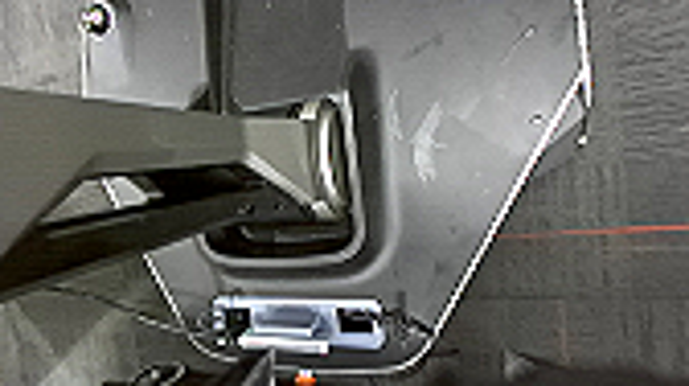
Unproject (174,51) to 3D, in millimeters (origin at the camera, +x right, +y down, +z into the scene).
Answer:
(-222, -200, 493)

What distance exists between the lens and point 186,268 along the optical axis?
489mm

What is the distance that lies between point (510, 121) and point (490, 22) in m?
0.102

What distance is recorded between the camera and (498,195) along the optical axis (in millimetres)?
361

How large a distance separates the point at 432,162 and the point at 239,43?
316 mm

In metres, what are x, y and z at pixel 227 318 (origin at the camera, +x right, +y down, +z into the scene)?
(-0.140, 0.160, 0.469)

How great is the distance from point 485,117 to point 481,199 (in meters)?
0.084

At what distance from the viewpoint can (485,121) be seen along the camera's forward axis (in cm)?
36.3

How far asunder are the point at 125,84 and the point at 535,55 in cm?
53.2

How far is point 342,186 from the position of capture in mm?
369

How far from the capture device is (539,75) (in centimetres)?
34.6

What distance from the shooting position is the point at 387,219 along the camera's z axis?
0.400m

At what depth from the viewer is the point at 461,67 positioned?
0.370m

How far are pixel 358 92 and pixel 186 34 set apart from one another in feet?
0.866

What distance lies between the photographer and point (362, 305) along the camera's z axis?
411 millimetres

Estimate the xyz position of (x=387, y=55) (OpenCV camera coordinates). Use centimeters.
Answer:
(5.8, -15.6, 39.5)

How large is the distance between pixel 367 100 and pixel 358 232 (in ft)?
0.483

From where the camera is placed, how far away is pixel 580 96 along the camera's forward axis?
34.7 cm
